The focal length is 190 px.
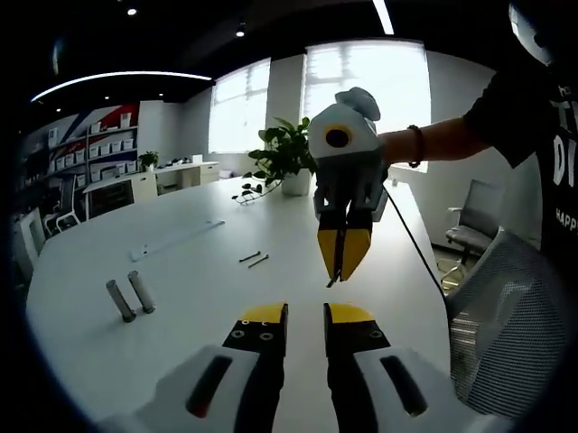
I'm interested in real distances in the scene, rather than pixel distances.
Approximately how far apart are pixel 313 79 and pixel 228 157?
2210 millimetres

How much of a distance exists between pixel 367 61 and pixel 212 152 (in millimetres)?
3529

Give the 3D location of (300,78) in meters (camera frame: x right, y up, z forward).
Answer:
(-0.024, 2.120, 2.301)

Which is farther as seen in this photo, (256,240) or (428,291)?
(256,240)

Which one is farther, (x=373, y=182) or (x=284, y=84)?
(x=284, y=84)

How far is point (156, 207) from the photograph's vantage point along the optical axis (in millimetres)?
620

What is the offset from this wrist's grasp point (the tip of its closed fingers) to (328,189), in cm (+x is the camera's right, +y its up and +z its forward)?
(2.5, 9.2, 9.1)

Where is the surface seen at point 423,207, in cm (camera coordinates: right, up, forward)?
(149.2, 16.1, 201.7)

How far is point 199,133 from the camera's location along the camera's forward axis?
12.806 ft

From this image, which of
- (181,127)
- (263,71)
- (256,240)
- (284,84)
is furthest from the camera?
(181,127)

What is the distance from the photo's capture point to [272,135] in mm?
771

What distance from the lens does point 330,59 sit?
2.052 metres

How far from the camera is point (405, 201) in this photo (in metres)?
0.930

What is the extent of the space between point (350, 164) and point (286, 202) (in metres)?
0.564

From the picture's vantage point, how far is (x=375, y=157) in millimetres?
187

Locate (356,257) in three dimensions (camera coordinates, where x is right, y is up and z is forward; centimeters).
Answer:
(4.7, -3.2, 15.9)

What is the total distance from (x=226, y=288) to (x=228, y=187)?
837 mm

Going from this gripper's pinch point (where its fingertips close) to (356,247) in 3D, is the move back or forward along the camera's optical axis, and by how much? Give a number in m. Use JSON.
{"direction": "forward", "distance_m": 0.047}

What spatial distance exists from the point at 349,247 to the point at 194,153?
5175mm

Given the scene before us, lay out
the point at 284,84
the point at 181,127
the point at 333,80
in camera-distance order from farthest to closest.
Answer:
the point at 181,127 > the point at 284,84 > the point at 333,80

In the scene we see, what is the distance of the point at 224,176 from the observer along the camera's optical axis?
3446 mm

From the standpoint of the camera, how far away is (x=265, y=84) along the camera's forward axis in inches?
106.61

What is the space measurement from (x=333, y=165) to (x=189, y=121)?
5588 mm

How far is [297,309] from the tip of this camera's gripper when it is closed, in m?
0.152

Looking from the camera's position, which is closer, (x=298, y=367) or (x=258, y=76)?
(x=298, y=367)

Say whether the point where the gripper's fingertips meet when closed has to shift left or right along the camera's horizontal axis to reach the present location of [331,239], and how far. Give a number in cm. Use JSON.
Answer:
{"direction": "right", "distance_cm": 2.4}

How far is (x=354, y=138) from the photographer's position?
0.556ft
